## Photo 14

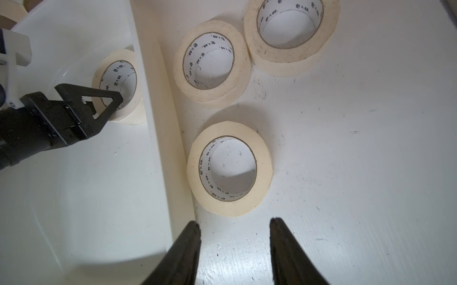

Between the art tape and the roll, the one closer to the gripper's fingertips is the art tape.
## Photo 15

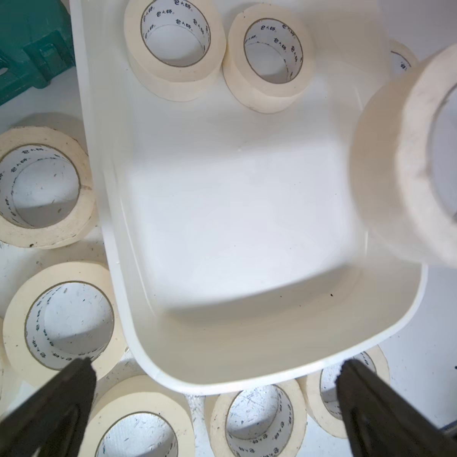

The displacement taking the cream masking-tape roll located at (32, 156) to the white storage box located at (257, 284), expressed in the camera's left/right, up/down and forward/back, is 0.251 m right, 0.140 m down and 0.051 m forward.
